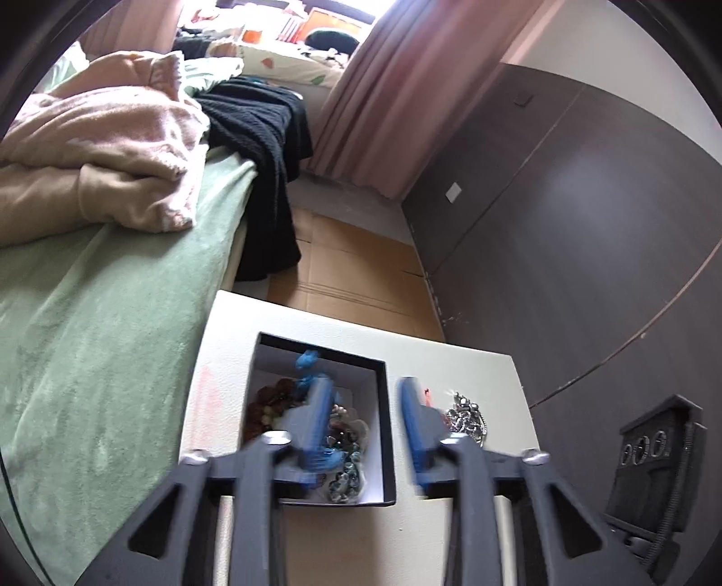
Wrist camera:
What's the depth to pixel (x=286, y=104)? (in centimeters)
71.3 cm
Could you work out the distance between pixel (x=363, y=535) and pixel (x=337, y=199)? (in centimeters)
142.2 cm
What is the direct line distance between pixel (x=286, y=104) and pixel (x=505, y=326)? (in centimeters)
103.0 cm
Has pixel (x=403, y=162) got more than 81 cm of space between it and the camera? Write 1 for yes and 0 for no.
1
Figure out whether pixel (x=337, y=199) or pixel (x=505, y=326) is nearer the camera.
Pixel (x=505, y=326)
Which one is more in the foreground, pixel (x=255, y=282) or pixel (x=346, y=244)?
Pixel (x=255, y=282)
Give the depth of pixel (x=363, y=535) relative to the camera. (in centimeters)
16.9 cm
